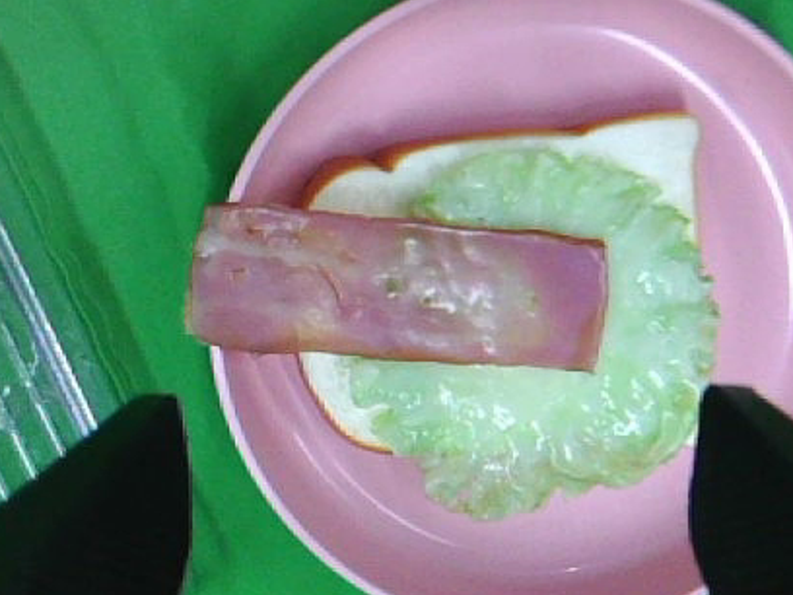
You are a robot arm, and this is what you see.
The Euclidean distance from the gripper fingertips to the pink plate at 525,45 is 202 millimeters.
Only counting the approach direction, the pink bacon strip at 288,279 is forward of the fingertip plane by 153 millimeters.
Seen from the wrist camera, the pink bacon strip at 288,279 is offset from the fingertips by 41 millimeters to the left.
